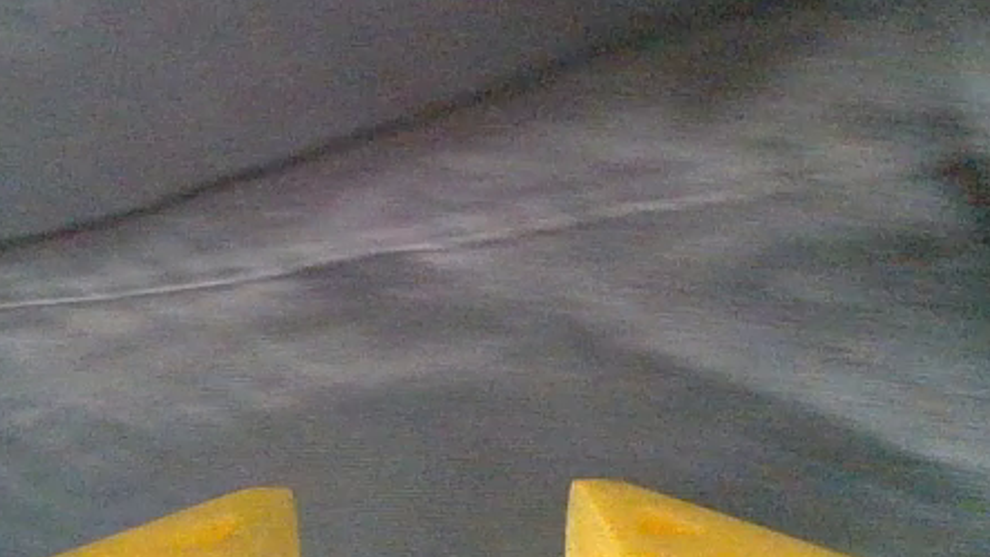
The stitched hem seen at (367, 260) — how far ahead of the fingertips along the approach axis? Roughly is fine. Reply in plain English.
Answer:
Measured along the approach axis, the fingertips are short of the stitched hem seen at (367, 260) by 8 centimetres.
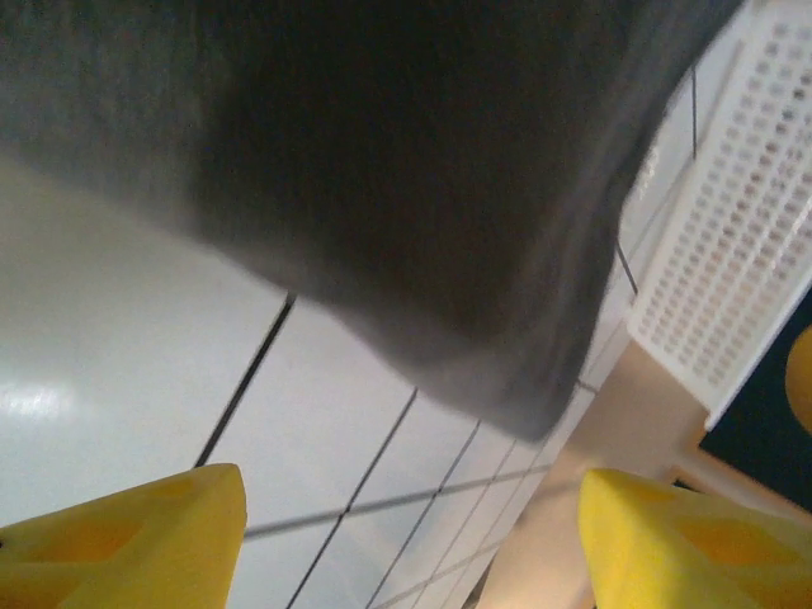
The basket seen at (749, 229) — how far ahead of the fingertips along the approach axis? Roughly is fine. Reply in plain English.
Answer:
Measured along the approach axis, the fingertips are short of the basket seen at (749, 229) by 27 centimetres.
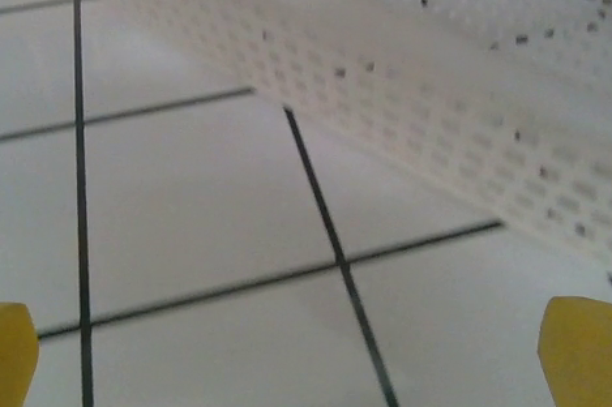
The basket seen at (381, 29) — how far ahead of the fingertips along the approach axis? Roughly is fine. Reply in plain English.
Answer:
Measured along the approach axis, the fingertips are short of the basket seen at (381, 29) by 7 centimetres.
